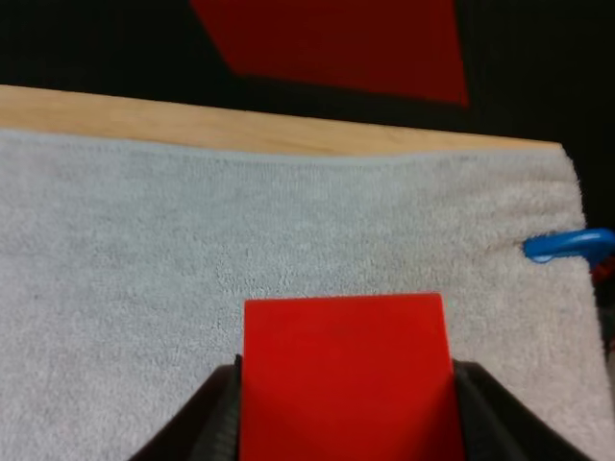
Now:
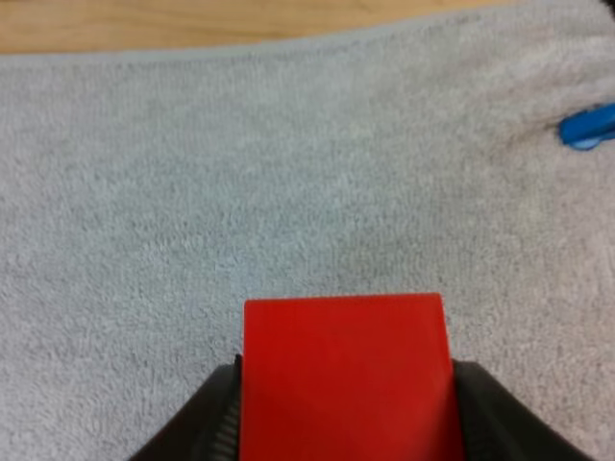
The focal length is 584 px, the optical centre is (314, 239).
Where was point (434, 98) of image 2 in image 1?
[438, 212]
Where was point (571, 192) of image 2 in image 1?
[527, 292]
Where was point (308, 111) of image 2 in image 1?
[348, 210]
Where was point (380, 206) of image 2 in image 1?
[391, 284]
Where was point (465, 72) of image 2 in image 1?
[462, 196]
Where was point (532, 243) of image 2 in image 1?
[496, 325]
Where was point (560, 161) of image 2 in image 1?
[521, 269]
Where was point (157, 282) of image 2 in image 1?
[230, 318]
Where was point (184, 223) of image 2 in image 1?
[253, 279]
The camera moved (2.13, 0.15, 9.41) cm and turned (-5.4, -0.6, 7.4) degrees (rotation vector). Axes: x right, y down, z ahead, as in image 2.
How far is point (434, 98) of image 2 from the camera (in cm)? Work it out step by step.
In image 1: (438, 212)
Lens distortion: small
Corrected for the turn = (438, 212) rotated by (5.4, 0.6, -7.4) degrees = (438, 140)
Disparity in y = 140 - 98 = 42 px
Pixels from centre = 140 - 239 = -99 px
Depth = (focal length × move down - pixels from centre × move ahead) / disparity = (584 × 0.15 - (-99) × 9.41) / 42 = (87.6 - (-931.59)) / 42 = 1019.19 / 42 = 24.3 cm
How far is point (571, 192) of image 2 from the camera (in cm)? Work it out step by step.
In image 1: (527, 292)
Lens distortion: small
Corrected for the turn = (527, 292) rotated by (5.4, 0.6, -7.4) degrees = (535, 209)
Disparity in x = 535 - 571 = -36 px
Pixels from centre = 535 - 314 = 221 px
Depth = (focal length × move right - pixels from centre × move ahead) / disparity = (584 × 2.13 - 221 × 9.41) / (-36) = (1243.92 - 2079.61) / (-36) = -835.69 / (-36) = 23.2 cm
